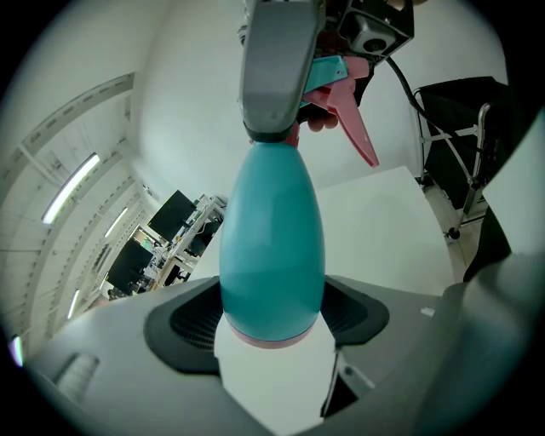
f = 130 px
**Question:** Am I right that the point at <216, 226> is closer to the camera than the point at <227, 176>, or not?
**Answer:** No

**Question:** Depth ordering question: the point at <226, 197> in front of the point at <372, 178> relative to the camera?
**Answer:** No

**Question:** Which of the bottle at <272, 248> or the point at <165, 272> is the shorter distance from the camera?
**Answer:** The bottle at <272, 248>

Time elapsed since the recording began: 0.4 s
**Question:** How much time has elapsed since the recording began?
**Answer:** The time elapsed since the recording began is 0.4 s.

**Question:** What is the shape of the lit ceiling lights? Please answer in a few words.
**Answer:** Long, straight strips

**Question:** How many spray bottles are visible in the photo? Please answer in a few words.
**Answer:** One spray bottle

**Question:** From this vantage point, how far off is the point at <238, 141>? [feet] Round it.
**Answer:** 3 feet

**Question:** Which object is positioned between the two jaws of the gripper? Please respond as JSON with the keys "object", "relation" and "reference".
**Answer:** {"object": "teal spray bottle", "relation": "between", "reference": "gripper jaws"}

